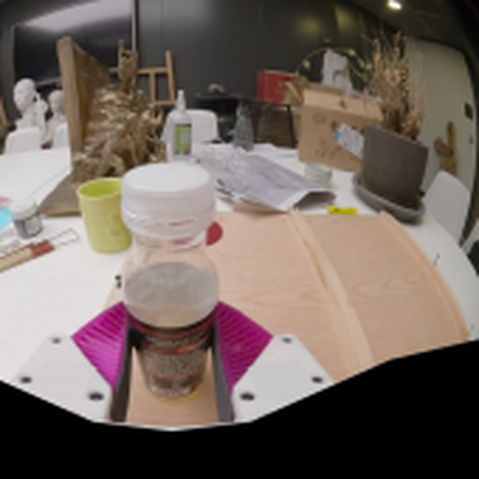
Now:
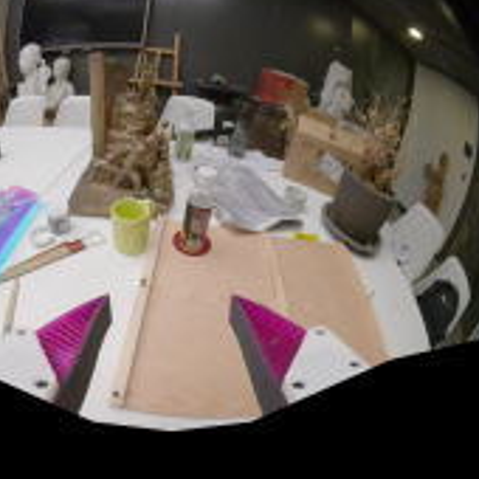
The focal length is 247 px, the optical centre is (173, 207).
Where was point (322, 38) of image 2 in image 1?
[310, 34]
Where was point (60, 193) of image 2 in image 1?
[37, 198]
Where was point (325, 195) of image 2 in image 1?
[350, 173]
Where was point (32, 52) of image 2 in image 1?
[26, 86]
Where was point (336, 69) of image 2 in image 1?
[331, 58]
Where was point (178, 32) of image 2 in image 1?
[168, 49]
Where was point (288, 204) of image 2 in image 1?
[312, 180]
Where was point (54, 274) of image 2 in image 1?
[10, 280]
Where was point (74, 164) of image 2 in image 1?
[60, 174]
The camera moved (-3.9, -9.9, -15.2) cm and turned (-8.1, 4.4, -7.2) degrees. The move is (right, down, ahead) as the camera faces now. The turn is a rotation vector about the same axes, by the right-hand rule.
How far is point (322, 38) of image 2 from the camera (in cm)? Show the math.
Match in image 1: (310, 34)
Lens distortion: too large to triangulate
Estimated depth ≈ 180.1 cm
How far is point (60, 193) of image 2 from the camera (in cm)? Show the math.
Match in image 1: (37, 198)
Lens distortion: too large to triangulate
Estimated depth ≈ 67.1 cm
